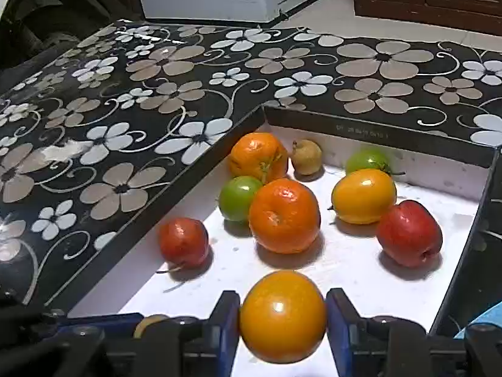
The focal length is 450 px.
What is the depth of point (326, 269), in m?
0.25
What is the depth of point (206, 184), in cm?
30.0
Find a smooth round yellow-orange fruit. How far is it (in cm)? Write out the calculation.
Pixel: (284, 311)
Opposite edges: (282, 270), (282, 363)
Span in pixels = 363 - 270 = 93 px
Actual span ~ 2.9 cm
Distance = focal length * actual span / span in pixels = 450 * 2.9 / 93 = 14.0 cm
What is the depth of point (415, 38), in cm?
158.9
